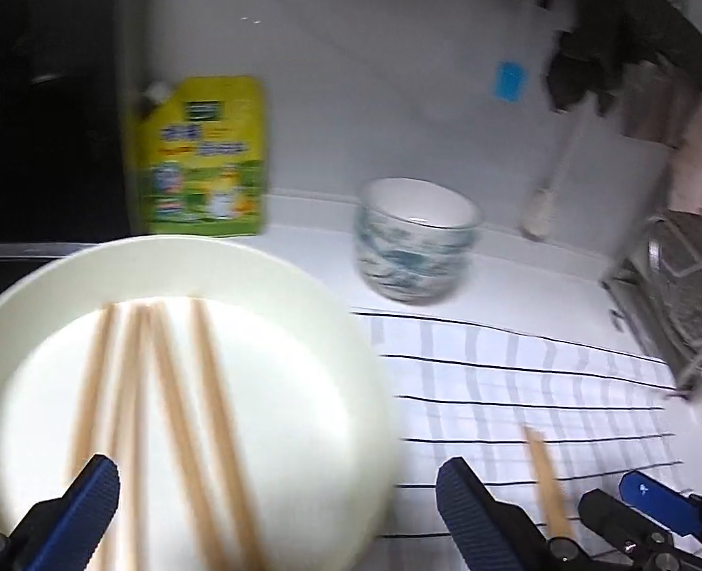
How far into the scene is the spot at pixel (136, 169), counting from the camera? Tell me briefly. 14.3 inches.
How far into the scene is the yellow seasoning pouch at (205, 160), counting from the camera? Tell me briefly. 15.9 inches.
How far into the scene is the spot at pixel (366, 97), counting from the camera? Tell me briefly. 16.2 inches.
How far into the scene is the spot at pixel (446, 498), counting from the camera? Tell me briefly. 4.1 inches.
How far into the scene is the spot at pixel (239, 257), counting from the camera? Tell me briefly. 12.4 inches.
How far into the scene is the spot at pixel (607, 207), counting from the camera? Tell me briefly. 20.5 inches.
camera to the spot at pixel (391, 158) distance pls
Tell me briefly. I'd say 18.1 inches.
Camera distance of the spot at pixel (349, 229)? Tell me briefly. Approximately 19.7 inches.
